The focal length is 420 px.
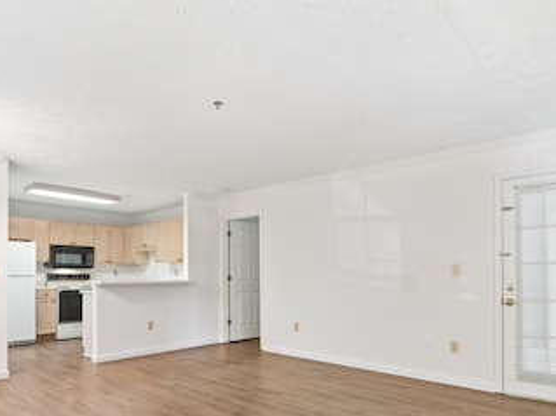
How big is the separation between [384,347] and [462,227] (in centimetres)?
164

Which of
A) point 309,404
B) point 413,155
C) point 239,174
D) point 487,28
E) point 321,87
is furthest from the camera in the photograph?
point 239,174

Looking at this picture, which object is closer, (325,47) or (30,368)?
(325,47)

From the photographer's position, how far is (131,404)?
11.8ft

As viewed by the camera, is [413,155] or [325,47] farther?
[413,155]

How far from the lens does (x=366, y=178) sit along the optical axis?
17.1ft

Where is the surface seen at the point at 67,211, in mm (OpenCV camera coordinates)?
(-4067, 137, 8285)

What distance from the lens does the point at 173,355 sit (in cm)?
577

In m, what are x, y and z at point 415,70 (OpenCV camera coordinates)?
(0.87, -0.83, 2.75)

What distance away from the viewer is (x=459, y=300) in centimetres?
420

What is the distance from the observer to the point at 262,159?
485cm

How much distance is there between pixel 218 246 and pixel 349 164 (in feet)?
9.71

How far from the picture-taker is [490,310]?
157 inches

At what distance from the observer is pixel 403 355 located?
4.56 meters

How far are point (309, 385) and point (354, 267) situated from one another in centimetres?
161

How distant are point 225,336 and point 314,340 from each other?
1.96 meters

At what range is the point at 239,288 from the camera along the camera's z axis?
719 cm

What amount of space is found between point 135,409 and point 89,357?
2618mm

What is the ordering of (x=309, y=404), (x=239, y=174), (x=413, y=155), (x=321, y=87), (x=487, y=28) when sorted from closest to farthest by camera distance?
(x=487, y=28), (x=321, y=87), (x=309, y=404), (x=413, y=155), (x=239, y=174)

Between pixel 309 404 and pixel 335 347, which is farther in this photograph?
pixel 335 347

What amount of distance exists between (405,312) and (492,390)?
3.79ft

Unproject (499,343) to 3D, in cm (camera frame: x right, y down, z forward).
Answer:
(214, 133, 388)

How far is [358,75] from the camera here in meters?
2.82
